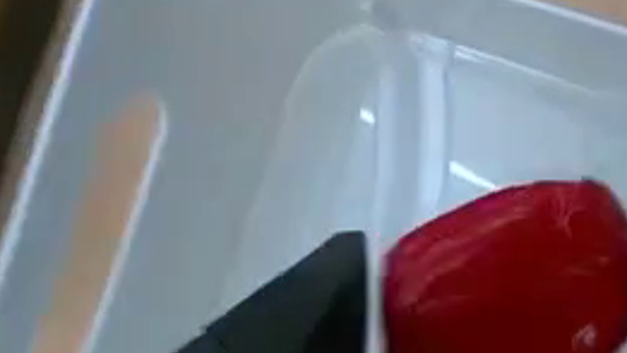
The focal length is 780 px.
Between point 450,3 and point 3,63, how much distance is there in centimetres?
12.1

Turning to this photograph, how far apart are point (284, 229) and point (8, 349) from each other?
3.00 inches

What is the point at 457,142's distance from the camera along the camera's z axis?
19.1 cm

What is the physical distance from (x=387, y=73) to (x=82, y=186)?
84 mm

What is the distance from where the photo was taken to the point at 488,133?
0.188 m

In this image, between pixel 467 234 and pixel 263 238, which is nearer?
pixel 467 234

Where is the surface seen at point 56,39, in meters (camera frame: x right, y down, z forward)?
(-0.069, -0.038, 0.222)

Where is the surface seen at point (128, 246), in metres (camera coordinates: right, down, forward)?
(-0.037, 0.014, 0.167)

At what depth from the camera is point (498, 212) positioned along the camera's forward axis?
9.7cm

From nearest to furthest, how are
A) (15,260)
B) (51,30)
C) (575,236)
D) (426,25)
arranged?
(575,236)
(15,260)
(426,25)
(51,30)

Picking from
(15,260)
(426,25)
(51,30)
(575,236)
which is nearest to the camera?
(575,236)

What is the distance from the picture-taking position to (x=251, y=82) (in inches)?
8.00

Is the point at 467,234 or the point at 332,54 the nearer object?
the point at 467,234

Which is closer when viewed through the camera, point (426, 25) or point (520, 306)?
point (520, 306)

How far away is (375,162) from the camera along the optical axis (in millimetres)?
196

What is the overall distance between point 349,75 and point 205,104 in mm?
38

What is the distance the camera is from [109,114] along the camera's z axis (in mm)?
141

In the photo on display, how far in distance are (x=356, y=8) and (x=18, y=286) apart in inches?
4.09

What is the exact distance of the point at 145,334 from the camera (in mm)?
185

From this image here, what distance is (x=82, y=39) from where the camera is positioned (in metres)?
0.128

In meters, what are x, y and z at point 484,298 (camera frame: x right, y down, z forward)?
(0.021, 0.015, 0.095)

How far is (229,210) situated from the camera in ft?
0.669

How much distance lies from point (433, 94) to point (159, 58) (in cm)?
7.3
